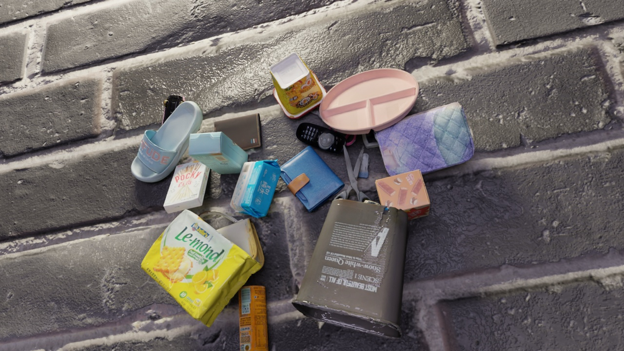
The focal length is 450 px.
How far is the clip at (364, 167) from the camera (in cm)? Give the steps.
Edges: (368, 154), (362, 178)
Physical size ≈ 5.7 cm
Size in the image = sqrt((368 - 362)^2 + (178 - 154)^2) = 25 px
Distance from the camera = focal length * physical size / size in the image = 450 * 5.7 / 25 = 102.6 cm
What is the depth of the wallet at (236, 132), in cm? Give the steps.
Edges: (214, 130), (260, 130)
Physical size ≈ 11.7 cm
Size in the image = 260 - 214 = 46 px
Distance from the camera = focal length * physical size / size in the image = 450 * 11.7 / 46 = 114.5 cm
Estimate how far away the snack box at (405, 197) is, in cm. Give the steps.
Edges: (380, 203), (427, 191)
Physical size ≈ 10.2 cm
Size in the image = sqrt((427 - 380)^2 + (203 - 191)^2) = 49 px
Distance from the camera = focal length * physical size / size in the image = 450 * 10.2 / 49 = 93.7 cm
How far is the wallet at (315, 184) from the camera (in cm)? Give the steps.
Edges: (292, 157), (327, 199)
Physical size ≈ 12.7 cm
Size in the image = sqrt((327 - 292)^2 + (199 - 157)^2) = 55 px
Distance from the camera = focal length * physical size / size in the image = 450 * 12.7 / 55 = 103.9 cm
